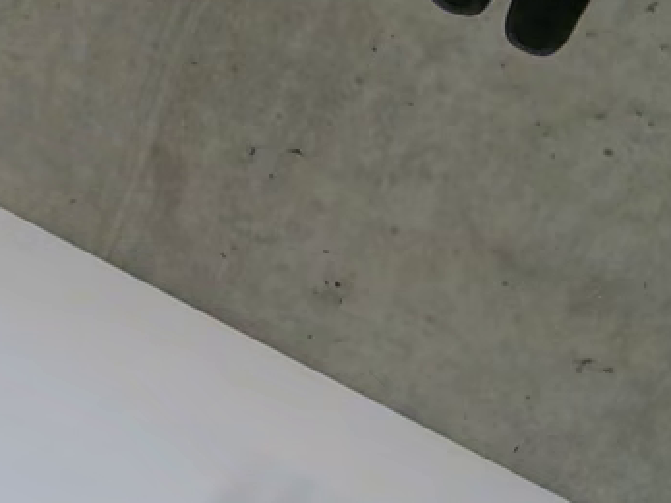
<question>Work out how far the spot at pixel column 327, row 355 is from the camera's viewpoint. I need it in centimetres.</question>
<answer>About 67.1cm from the camera.</answer>
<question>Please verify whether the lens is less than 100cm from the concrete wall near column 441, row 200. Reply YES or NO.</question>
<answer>YES</answer>
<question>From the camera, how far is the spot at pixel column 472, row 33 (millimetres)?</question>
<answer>601mm from the camera.</answer>
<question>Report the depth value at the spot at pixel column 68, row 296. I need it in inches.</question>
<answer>Close to 23.6in.</answer>
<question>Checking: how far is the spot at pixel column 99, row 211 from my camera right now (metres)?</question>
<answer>The depth is 0.696m.</answer>
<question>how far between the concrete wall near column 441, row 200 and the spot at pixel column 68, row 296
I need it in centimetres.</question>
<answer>Approximately 31.1cm.</answer>
